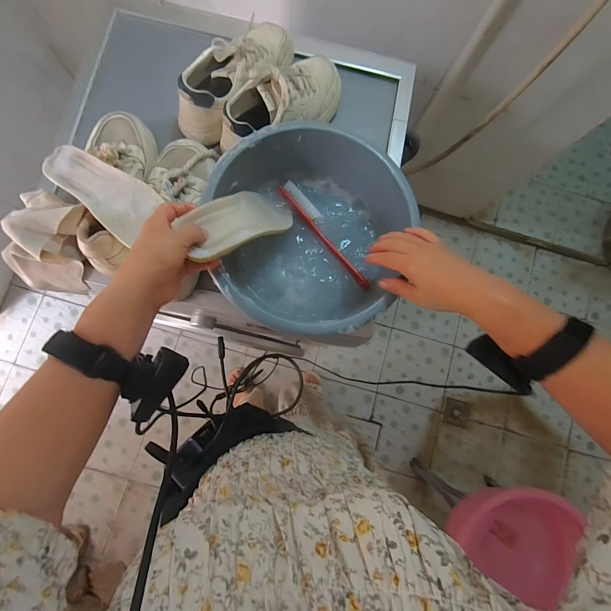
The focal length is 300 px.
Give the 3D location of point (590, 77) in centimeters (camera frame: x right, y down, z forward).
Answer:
(79.0, -63.3, 83.8)

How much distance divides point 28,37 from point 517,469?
8.541ft

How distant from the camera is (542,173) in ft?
5.333

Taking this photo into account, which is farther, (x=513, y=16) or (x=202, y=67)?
(x=513, y=16)

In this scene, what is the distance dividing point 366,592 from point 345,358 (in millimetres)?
1157

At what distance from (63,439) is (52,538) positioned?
0.073m

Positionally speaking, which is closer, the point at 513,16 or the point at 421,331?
the point at 513,16

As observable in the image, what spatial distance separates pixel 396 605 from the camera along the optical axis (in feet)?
0.591

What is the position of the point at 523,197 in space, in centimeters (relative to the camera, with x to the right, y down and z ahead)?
(113.0, -56.3, 156.0)

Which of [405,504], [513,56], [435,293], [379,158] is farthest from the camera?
[513,56]

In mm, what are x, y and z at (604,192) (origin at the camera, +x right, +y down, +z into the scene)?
(1609, -609, 1630)

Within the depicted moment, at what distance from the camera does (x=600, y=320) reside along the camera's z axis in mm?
1635

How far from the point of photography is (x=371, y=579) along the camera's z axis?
195 mm

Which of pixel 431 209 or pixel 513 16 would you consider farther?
pixel 431 209

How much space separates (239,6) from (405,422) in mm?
1605

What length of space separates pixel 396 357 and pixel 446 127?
3.101ft

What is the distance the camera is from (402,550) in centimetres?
20.7

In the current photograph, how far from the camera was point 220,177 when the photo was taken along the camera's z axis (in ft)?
1.291

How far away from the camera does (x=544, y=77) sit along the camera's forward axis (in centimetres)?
91.2

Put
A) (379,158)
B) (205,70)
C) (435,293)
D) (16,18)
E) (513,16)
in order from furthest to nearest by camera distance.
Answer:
(16,18) → (513,16) → (205,70) → (379,158) → (435,293)

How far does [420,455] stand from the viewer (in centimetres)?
134.0

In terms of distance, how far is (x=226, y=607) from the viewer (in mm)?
183

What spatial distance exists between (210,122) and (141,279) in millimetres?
332
